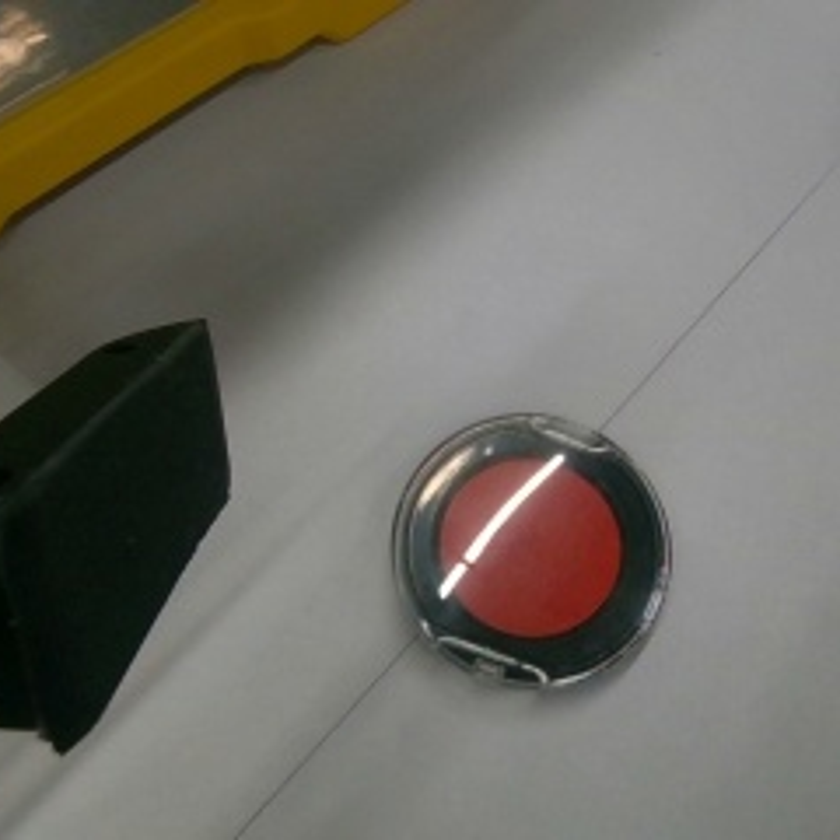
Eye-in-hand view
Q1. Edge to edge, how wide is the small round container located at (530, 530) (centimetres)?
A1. 6.0

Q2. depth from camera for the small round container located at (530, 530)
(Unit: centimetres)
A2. 17.0

